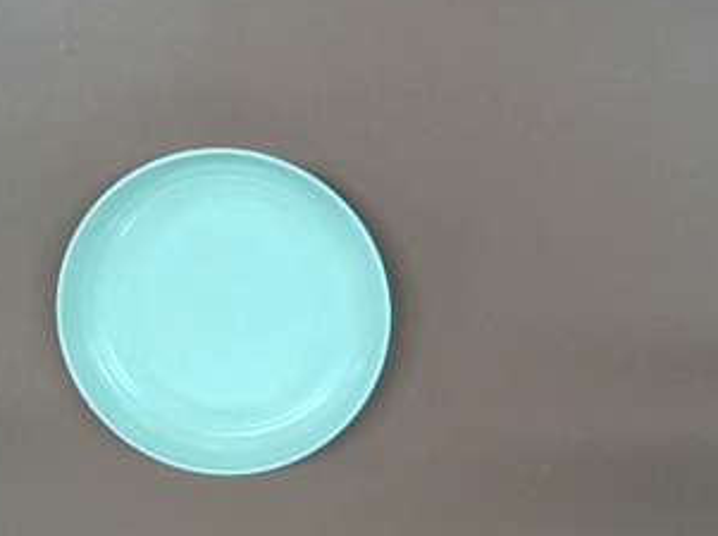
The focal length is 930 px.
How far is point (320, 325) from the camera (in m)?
0.565
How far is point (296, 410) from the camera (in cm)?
57.3
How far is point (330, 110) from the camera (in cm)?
54.6
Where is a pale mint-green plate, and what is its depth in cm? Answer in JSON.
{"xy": [220, 303], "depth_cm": 56.6}
